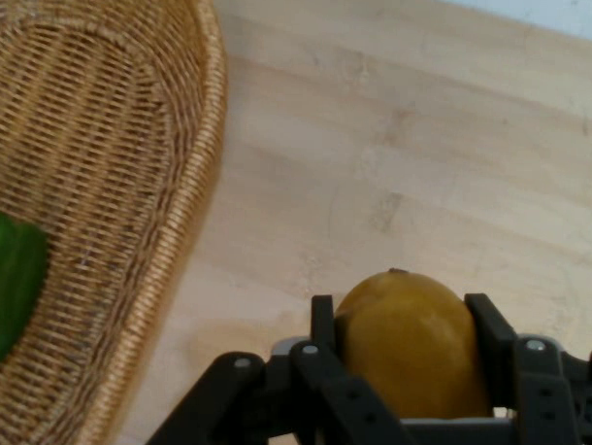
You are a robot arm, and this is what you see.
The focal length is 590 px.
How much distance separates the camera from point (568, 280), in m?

0.296 m.

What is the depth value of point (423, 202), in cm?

31.8 cm.

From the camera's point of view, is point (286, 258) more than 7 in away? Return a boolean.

True

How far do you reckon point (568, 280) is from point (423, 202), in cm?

8.0 cm.

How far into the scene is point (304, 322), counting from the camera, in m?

0.306 m.

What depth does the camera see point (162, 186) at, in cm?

32.8 cm.

